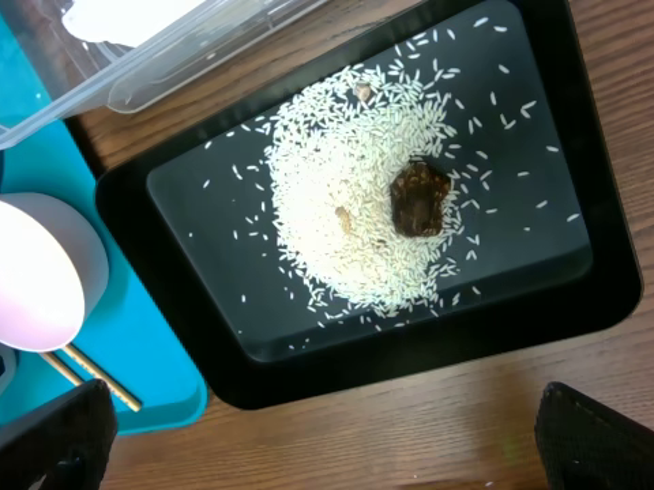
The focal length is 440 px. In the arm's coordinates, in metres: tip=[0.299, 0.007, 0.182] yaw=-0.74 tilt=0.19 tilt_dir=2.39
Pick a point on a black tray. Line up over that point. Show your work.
Black tray: at (552, 274)
Going straight down, the gripper lands at: (386, 175)
Offset right in the picture ≈ 0.104 m
Offset up in the picture ≈ -0.056 m
Picture right, in the arm's axes = (cos(yaw), sin(yaw)) = (cos(-0.74), sin(-0.74)) = (0.738, -0.674)
Picture up, in the arm's axes = (-sin(yaw), cos(yaw)) = (0.674, 0.738)
Move = offset right * picture right + offset up * picture up = 0.104 * (0.738, -0.674) + (-0.056) * (0.674, 0.738) = (0.039, -0.111) m
New position = tip + move = (0.299, 0.007) + (0.039, -0.111) = (0.338, -0.104) m
Distance to move = sqrt(0.039^2 + (-0.111)^2) = 0.118 m
Lined up already (within 0.02 m)? 0.118 >= 0.02, so no
